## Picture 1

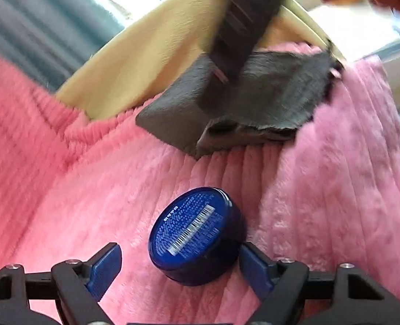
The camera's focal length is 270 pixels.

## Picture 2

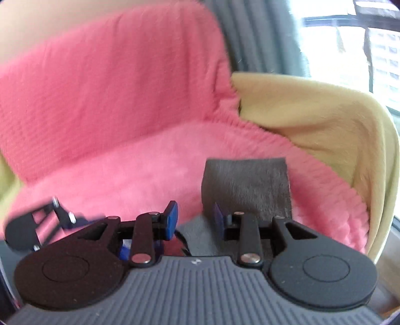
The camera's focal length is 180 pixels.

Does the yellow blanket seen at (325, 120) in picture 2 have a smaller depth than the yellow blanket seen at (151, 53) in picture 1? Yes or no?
yes

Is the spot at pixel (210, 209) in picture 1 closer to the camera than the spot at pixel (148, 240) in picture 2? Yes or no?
no

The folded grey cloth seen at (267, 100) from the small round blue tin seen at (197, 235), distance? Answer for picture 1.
approximately 0.142 metres

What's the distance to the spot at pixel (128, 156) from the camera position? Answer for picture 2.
approximately 0.454 metres

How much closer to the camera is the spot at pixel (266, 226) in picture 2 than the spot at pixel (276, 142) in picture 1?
0.116 metres

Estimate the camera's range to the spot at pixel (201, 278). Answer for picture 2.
approximately 0.045 metres

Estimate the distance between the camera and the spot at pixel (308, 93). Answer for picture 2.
approximately 0.282 metres

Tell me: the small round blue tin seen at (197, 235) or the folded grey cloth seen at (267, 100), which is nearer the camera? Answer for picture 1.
the small round blue tin

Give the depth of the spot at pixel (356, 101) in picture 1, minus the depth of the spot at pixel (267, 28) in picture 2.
-0.232 metres

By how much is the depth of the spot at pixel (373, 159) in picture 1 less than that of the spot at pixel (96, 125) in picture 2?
0.347 metres

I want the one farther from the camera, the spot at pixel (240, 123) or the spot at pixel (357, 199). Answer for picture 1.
the spot at pixel (240, 123)

